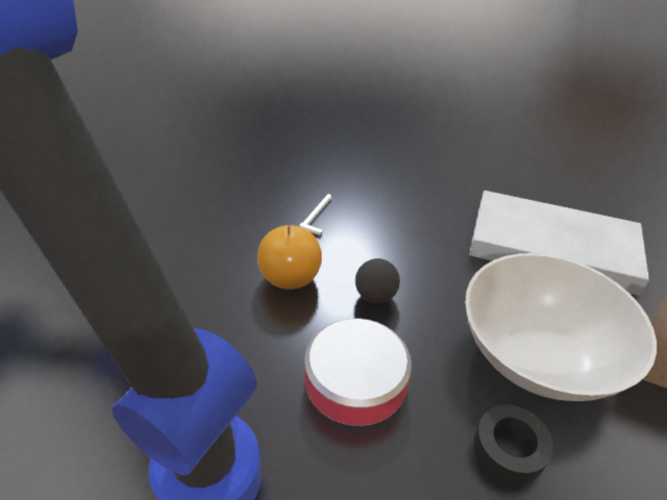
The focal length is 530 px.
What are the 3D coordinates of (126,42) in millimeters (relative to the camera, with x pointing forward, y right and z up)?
(959, -372, 374)

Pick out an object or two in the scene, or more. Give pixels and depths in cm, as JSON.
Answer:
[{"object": "bowl", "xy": [559, 327], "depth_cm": 48.9}, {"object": "hex key", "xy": [314, 216], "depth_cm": 60.0}, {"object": "box", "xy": [561, 238], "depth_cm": 55.4}]

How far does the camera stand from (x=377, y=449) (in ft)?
1.32

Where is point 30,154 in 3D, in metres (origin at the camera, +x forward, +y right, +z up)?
(0.209, -0.119, 0.037)

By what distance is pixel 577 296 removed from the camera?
48.9cm

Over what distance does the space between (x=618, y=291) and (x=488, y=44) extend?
0.68 meters

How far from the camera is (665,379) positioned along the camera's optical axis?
44.5 centimetres

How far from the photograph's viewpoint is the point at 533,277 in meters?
0.50

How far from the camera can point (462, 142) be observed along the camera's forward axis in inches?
28.98

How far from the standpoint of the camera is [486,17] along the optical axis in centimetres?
110.8

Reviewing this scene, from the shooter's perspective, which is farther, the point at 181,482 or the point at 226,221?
the point at 226,221

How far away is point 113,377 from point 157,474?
0.12 m

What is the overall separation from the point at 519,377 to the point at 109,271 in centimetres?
29.9

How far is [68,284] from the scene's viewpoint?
0.799ft

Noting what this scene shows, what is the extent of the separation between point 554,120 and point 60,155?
739 millimetres

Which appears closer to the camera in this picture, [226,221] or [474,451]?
[474,451]

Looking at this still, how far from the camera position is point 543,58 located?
0.96 m

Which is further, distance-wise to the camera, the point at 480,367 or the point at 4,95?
the point at 480,367
